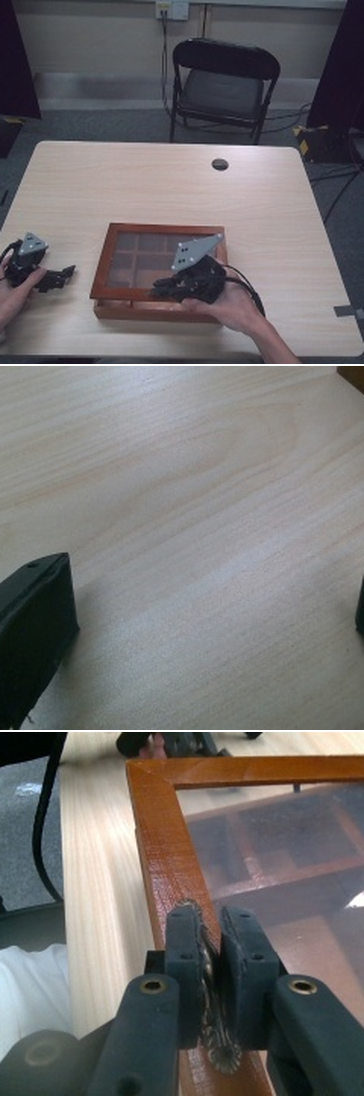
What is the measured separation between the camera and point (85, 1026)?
0.677ft

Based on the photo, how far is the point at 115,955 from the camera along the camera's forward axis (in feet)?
0.76

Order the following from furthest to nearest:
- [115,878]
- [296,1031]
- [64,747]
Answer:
1. [64,747]
2. [115,878]
3. [296,1031]

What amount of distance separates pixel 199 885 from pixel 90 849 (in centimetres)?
15.8

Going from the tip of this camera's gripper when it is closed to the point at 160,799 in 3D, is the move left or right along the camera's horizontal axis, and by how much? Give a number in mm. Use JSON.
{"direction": "left", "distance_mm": 21}

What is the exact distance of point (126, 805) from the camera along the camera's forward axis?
311 mm

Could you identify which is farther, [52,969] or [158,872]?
[52,969]

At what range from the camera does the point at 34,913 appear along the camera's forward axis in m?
0.42

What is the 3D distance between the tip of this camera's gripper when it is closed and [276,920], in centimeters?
7.4

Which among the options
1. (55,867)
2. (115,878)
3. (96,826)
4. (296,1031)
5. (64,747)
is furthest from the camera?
(55,867)

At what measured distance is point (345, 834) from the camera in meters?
0.21

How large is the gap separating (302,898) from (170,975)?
4.98 inches

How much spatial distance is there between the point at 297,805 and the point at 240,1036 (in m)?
0.18

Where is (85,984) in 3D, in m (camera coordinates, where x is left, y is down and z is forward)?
(0.065, 0.048, 0.221)

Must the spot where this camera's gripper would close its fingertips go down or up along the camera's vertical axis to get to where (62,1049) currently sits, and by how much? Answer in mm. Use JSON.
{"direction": "down", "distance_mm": 17}

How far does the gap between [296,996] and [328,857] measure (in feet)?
0.51

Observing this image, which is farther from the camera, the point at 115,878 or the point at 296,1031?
the point at 115,878

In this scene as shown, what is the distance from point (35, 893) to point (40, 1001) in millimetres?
903

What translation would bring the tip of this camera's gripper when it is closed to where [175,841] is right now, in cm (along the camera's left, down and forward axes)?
(1.1, -4.5, 6.5)

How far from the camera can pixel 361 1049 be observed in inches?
2.14

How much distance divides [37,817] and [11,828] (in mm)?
1050

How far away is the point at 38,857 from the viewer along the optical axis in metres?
0.44

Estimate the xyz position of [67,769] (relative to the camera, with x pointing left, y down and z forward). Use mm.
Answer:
(123, -156, 352)

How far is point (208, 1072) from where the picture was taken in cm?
9.2

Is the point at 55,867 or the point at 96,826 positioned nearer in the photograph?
the point at 96,826

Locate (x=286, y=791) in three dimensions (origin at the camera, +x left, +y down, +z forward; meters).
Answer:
(-0.071, -0.083, 0.225)

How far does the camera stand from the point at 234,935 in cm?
8.9
